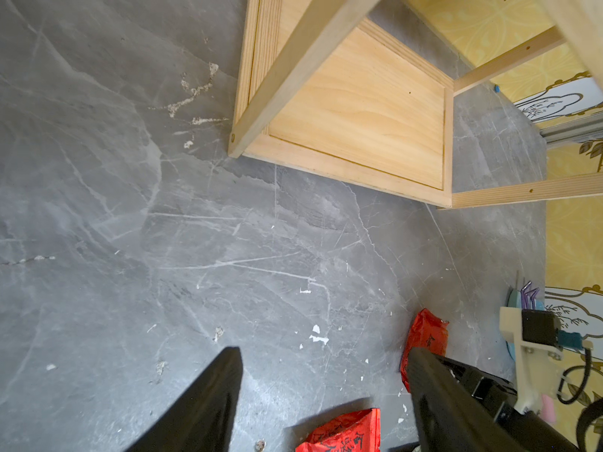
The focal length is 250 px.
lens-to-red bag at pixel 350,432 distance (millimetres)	252
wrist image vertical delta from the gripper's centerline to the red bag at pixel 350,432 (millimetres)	203 down
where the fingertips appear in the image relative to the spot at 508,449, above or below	above
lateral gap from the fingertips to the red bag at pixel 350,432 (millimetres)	29 to the right
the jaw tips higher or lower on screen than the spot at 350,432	higher
